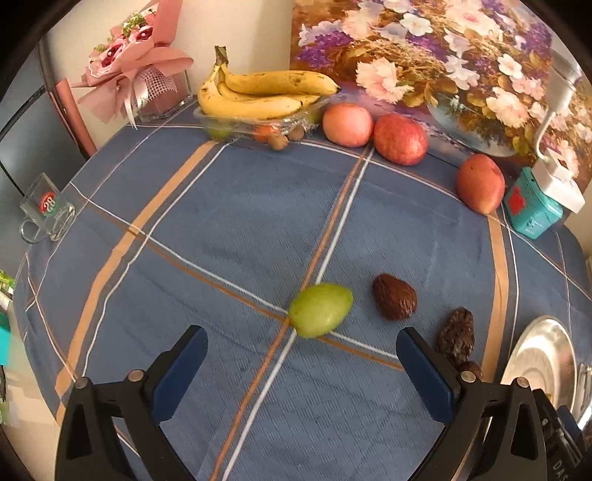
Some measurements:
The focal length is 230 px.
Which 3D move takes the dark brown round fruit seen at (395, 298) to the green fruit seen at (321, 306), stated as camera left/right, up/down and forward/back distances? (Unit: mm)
left by 59 / down by 3 / back by 7
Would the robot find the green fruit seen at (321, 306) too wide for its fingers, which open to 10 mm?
yep
